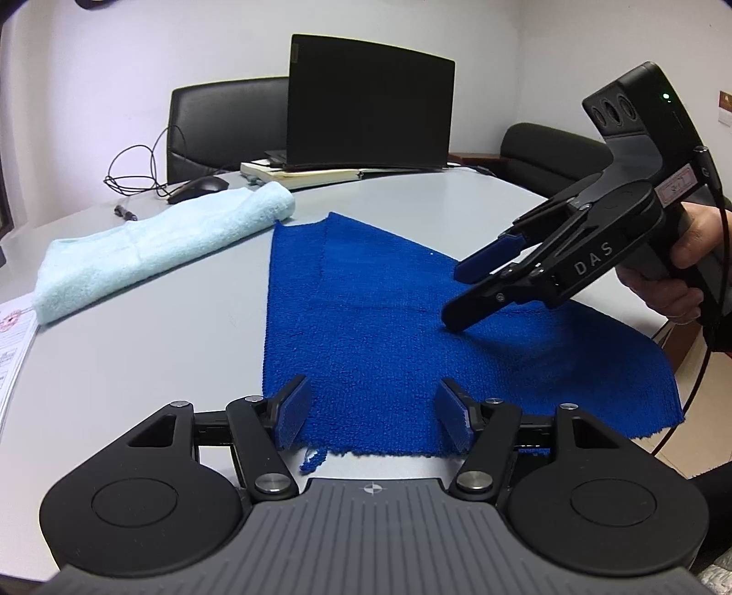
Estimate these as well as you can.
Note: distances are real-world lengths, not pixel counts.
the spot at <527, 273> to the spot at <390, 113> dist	47 centimeters
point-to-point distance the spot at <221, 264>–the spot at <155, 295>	7 centimeters
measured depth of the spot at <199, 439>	9 centimeters
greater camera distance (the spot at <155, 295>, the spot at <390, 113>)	the spot at <390, 113>
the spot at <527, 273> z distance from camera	16 centimeters
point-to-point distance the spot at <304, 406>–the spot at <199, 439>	5 centimeters
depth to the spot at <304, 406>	14 centimeters
